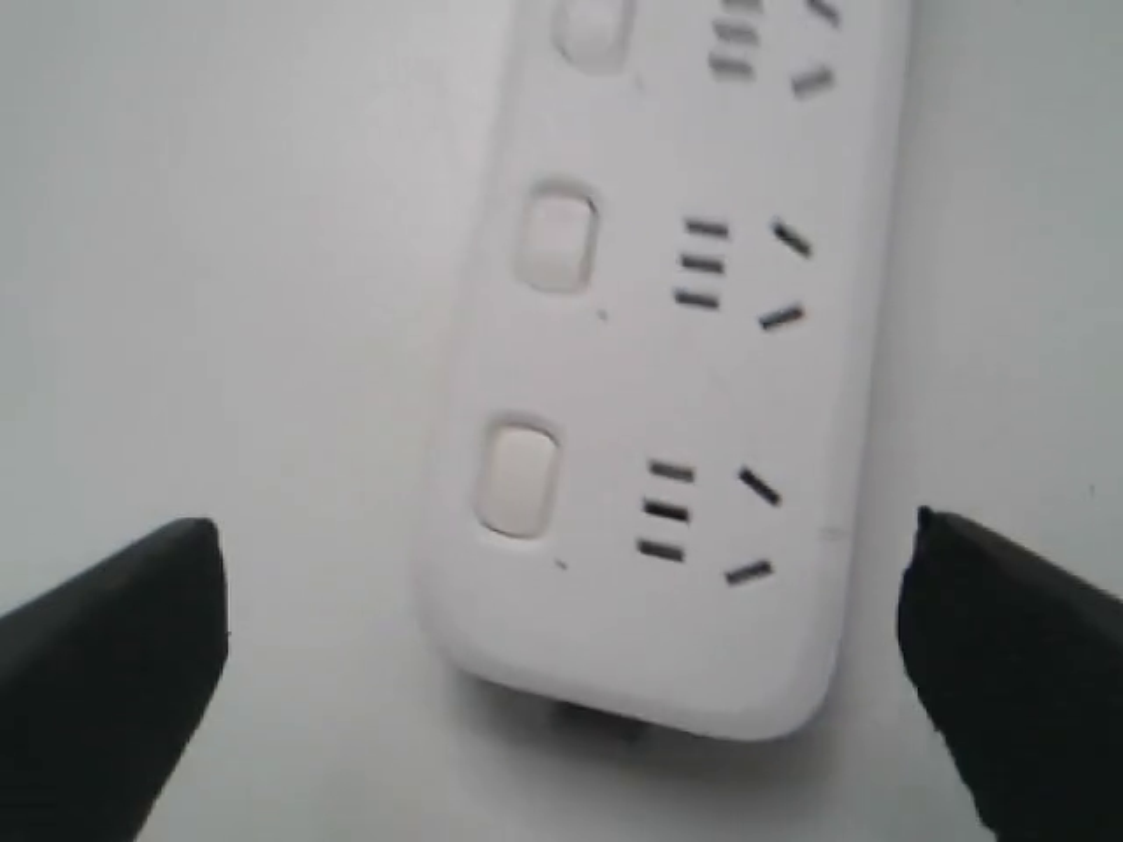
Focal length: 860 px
* **real length of the switch at (516, 478) (cm):** 2
